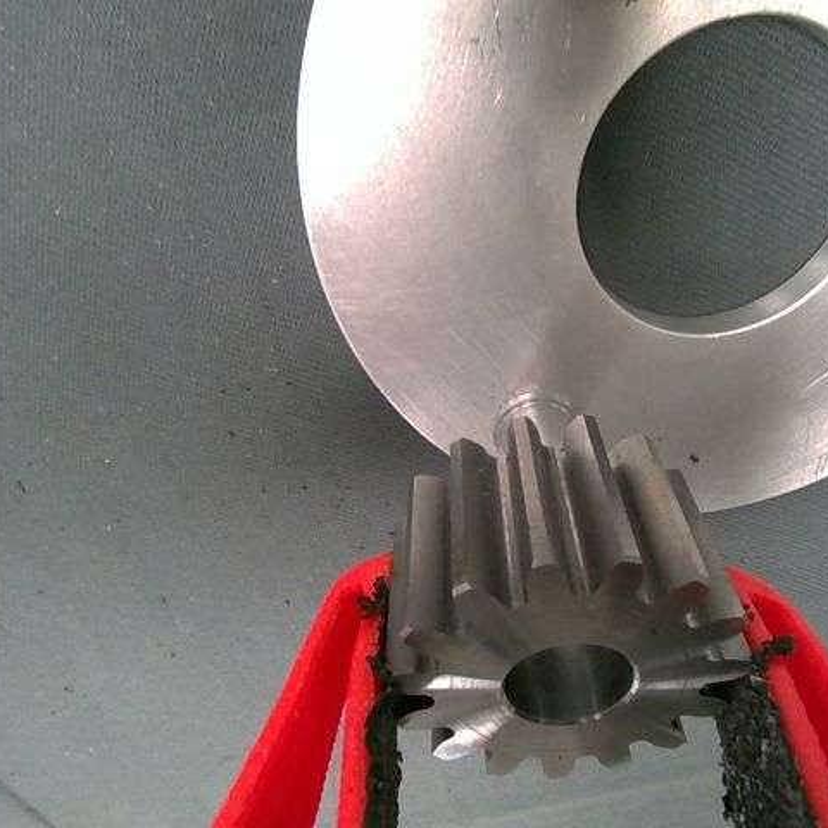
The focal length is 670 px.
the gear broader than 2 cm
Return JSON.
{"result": true}
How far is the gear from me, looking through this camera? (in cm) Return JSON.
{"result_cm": 7}
